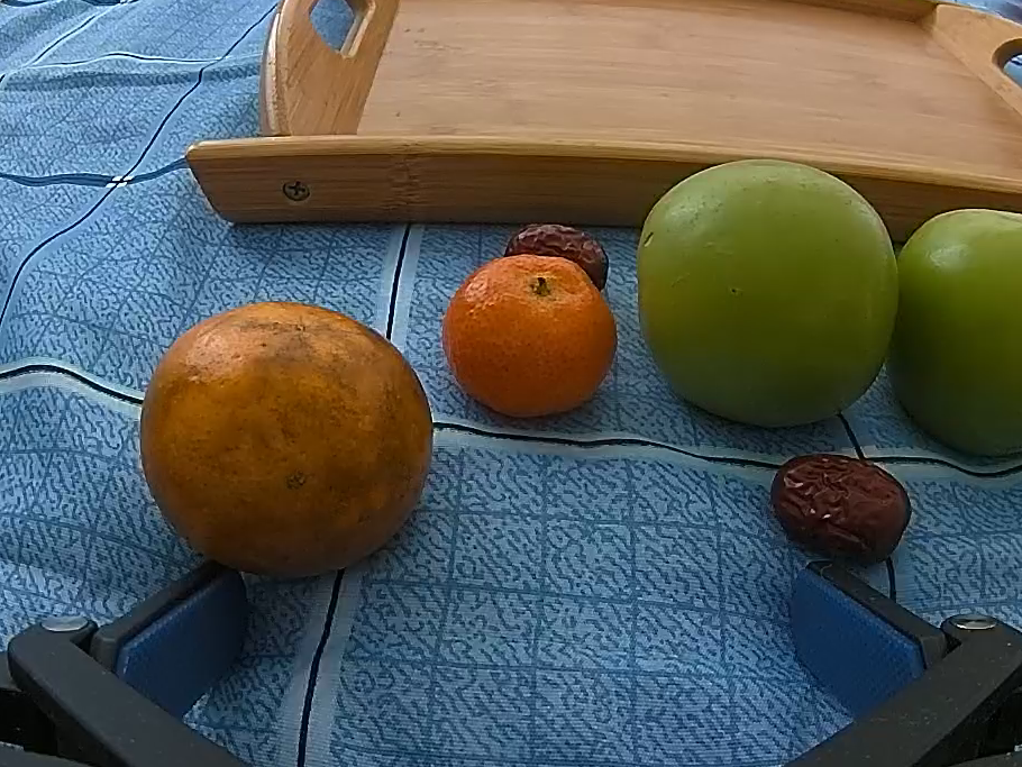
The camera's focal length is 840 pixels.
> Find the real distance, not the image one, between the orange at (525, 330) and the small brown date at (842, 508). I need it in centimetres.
Best guess: 7.2 cm.
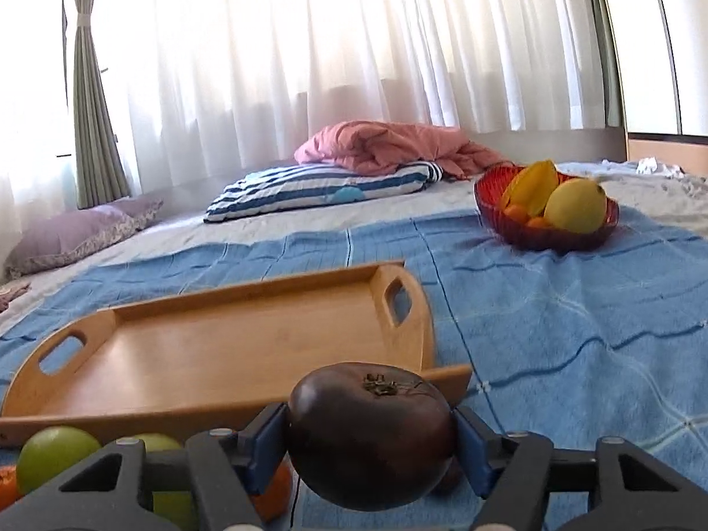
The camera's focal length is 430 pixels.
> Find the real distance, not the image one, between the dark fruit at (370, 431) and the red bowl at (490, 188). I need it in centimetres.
Best guess: 57.2 cm.
